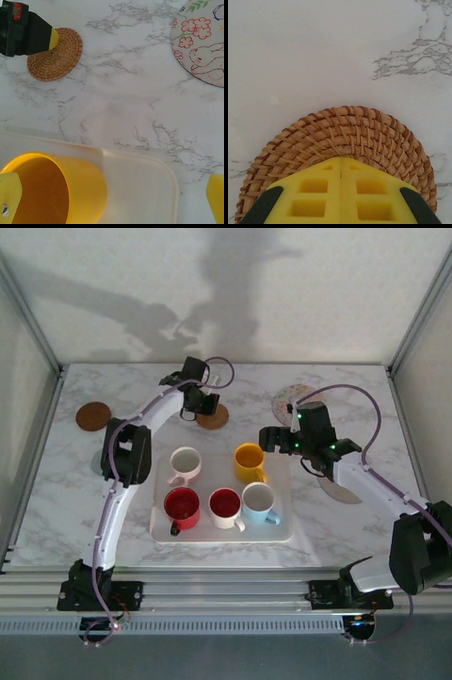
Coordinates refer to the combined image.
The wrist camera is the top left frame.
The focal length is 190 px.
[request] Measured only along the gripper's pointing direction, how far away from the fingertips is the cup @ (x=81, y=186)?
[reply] Around 2 inches forward.
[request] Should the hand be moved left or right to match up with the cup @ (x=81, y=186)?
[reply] That's left.
